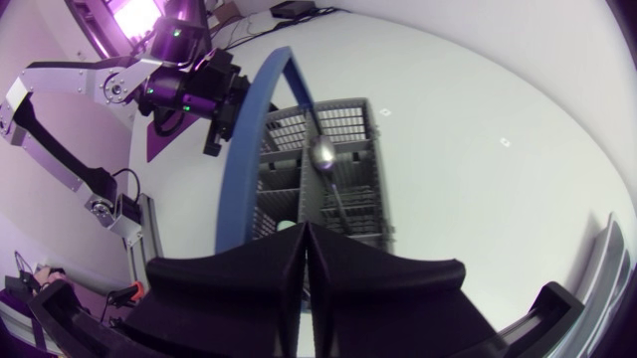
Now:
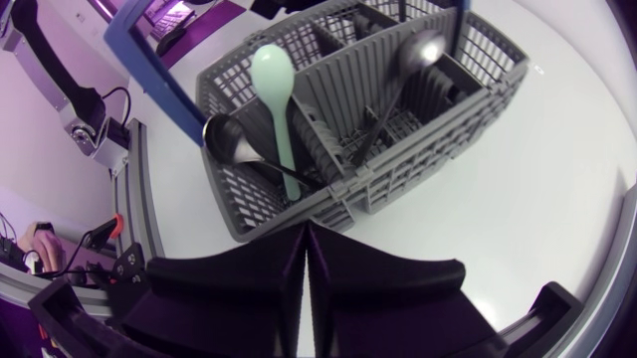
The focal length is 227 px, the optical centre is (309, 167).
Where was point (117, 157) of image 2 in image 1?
[132, 230]
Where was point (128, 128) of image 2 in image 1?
[139, 204]
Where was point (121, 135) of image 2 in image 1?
[134, 210]
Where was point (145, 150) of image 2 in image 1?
[156, 223]
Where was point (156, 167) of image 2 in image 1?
[167, 242]
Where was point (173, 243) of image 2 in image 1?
hidden
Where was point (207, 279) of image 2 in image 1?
on the gripper
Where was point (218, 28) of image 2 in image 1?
hidden
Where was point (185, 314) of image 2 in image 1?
on the gripper
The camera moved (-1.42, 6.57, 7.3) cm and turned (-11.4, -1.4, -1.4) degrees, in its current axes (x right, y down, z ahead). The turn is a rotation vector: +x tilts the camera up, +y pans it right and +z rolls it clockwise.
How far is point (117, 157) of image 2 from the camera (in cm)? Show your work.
In image 1: (132, 230)
Lens distortion: too large to triangulate
Depth by eye ≈ 29.2 cm
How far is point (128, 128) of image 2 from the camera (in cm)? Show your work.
In image 1: (139, 204)
Lens distortion: too large to triangulate
Depth by eye ≈ 33.8 cm
